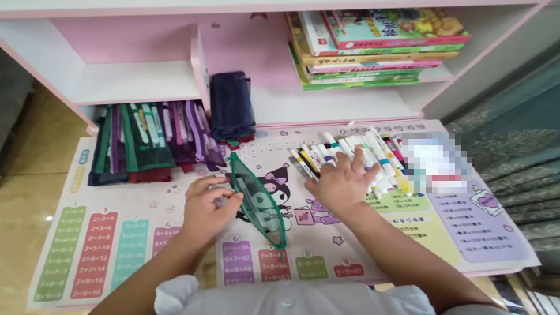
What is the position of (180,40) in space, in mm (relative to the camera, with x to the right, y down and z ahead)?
(-202, -312, 477)

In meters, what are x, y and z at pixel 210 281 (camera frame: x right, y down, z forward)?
(-0.110, 0.258, 0.362)

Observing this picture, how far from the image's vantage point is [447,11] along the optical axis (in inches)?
17.03

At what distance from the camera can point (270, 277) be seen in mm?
380

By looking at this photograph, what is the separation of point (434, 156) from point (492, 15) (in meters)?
0.313

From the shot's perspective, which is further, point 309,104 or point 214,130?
point 309,104

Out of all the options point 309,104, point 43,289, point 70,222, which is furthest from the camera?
point 309,104

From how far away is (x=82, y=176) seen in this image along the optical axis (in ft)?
1.402

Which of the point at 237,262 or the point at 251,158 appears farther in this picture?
the point at 251,158

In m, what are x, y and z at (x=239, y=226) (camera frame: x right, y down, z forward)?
(-0.073, 0.163, 0.423)

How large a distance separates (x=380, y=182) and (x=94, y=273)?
522mm

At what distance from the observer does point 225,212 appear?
346 mm

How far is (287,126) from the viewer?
22.46 inches

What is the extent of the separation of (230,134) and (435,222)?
17.00 inches

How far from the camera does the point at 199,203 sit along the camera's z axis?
1.106 feet

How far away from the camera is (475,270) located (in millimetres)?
458

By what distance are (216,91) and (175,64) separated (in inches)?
4.53

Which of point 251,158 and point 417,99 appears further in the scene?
point 417,99

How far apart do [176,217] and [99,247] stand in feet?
0.453

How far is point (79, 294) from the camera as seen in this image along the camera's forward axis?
31.9 centimetres

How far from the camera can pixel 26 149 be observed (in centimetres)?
106.0

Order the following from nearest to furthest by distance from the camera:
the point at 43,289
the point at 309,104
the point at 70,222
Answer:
the point at 43,289
the point at 70,222
the point at 309,104

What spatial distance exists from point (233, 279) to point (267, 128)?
0.398 metres
